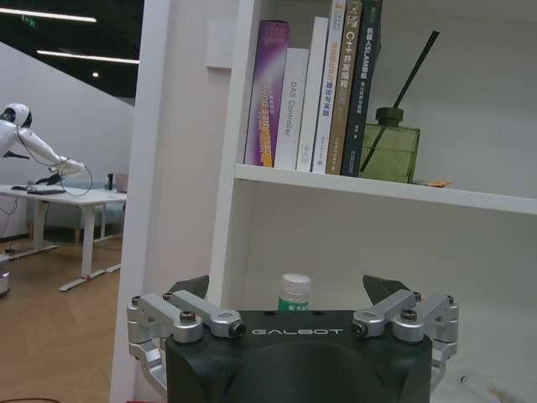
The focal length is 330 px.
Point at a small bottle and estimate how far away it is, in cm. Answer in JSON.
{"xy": [294, 294], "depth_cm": 43.7}
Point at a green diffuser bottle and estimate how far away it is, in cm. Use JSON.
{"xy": [390, 144], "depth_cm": 50.4}
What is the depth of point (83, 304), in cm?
243.2
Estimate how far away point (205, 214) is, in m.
0.673
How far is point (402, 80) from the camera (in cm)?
61.5
